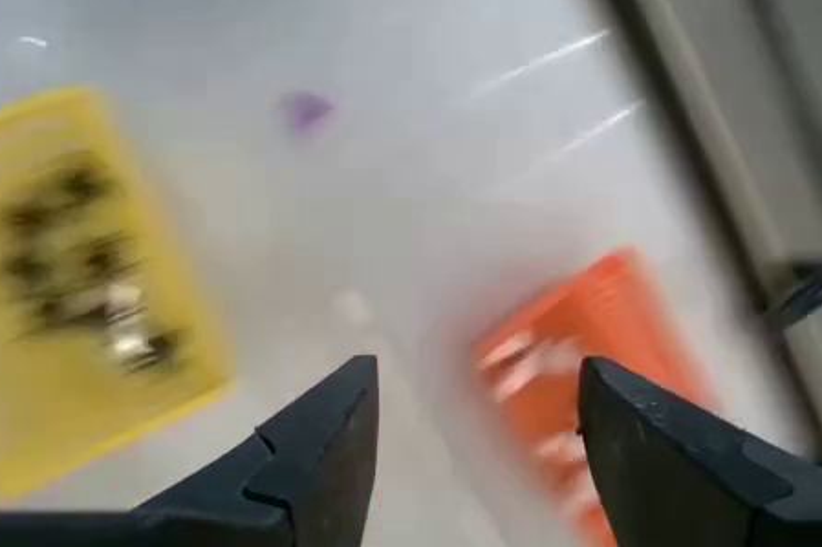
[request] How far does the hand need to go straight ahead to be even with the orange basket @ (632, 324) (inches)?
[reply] Around 9.9 in forward.
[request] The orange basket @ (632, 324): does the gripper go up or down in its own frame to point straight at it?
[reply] Go down.
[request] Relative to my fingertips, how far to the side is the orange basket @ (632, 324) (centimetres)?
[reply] Probably 11.3 cm to the right.
